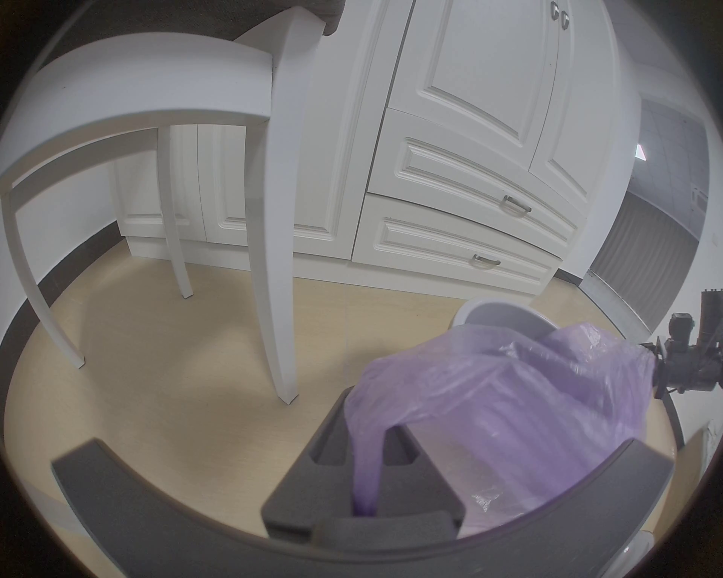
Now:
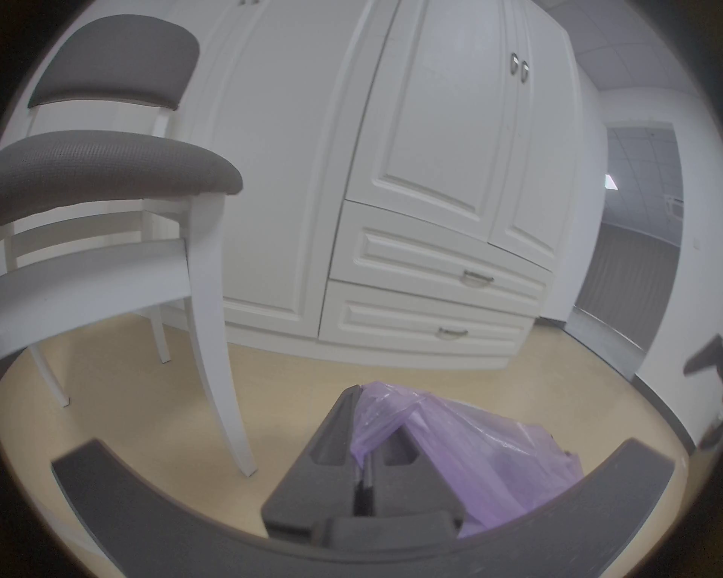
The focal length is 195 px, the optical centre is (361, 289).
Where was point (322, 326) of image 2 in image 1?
[356, 247]
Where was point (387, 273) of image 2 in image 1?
[429, 189]
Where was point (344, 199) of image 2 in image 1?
[386, 106]
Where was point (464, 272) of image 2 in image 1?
[504, 198]
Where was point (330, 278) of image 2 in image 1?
[368, 192]
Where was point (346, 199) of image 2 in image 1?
[388, 106]
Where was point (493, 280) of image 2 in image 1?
[530, 211]
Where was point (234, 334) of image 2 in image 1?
hidden
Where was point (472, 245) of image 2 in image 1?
[513, 170]
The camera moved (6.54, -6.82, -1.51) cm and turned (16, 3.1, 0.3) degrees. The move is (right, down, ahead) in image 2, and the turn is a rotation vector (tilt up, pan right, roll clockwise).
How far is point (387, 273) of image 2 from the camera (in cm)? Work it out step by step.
Same point in image 1: (429, 189)
Lens distortion: too large to triangulate
Estimated depth ≈ 47.0 cm
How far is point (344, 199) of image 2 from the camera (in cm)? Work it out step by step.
Same point in image 1: (386, 106)
Lens distortion: too large to triangulate
Estimated depth ≈ 40.1 cm
